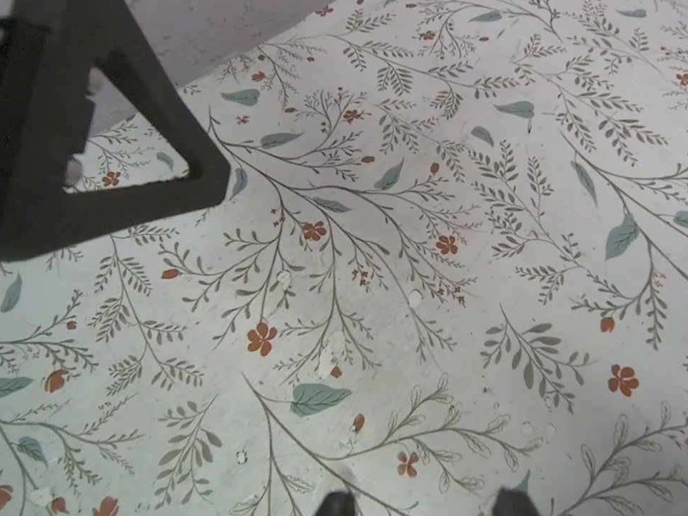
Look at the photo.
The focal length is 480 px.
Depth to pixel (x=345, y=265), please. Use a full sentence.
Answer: Pixel (x=345, y=265) appears at a camera distance of 31.3 cm.
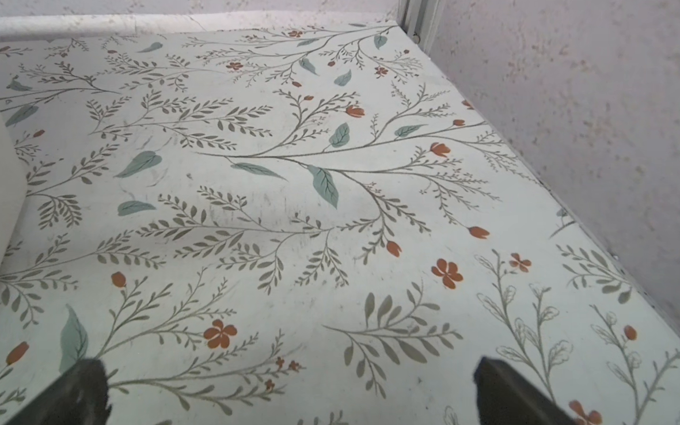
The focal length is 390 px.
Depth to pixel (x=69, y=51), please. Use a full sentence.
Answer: Pixel (x=69, y=51) appears at a camera distance of 33.5 cm.
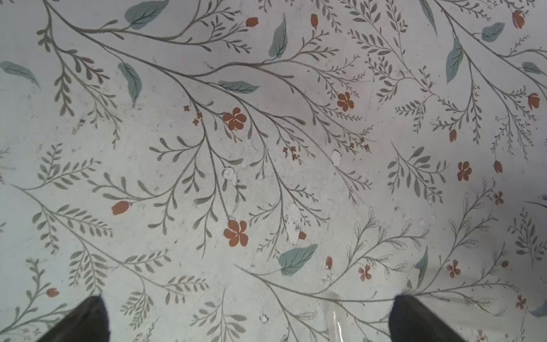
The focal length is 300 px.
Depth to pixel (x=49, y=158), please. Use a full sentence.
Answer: Pixel (x=49, y=158) appears at a camera distance of 17.9 cm.
